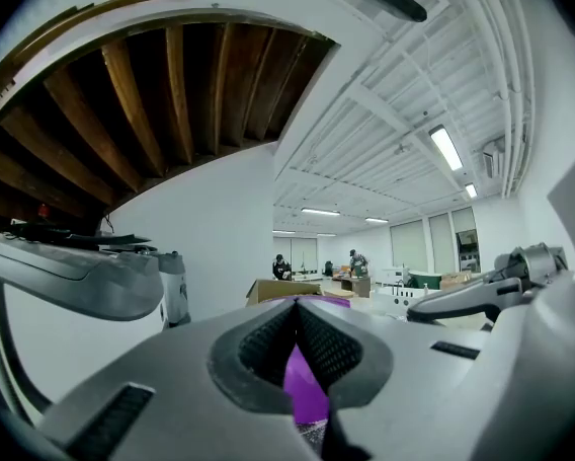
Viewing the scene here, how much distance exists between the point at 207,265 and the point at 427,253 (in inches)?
241.55

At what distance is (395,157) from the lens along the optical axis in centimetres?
204.3

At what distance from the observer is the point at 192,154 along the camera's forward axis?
4.010 ft

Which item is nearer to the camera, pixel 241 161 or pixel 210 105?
pixel 210 105

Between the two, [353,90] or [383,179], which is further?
[383,179]

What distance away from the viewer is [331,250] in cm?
585.7

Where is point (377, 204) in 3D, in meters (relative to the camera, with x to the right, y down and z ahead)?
(2.553, -0.744, 3.944)

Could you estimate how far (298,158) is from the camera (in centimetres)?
226.6

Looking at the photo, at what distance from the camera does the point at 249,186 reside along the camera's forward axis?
1.608 meters

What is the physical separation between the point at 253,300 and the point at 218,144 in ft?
4.512

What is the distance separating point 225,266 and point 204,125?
128.1 cm

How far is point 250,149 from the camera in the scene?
63.66 inches

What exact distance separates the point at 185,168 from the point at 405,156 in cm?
307.8

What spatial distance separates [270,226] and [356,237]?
4.717 metres

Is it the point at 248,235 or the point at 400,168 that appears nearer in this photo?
the point at 248,235

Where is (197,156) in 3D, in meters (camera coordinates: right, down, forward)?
(-0.893, -0.729, 1.305)

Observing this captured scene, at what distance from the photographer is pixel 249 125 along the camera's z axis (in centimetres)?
137.1

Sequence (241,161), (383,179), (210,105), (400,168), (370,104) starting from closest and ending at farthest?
(210,105), (370,104), (241,161), (400,168), (383,179)

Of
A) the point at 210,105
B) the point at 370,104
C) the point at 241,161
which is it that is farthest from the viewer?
the point at 241,161

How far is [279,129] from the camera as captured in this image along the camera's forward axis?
1.624 m

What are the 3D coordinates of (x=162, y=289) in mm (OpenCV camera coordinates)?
(-419, 199, 415)

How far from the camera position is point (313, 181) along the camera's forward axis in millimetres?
2777

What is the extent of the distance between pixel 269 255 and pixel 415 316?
1.624 metres
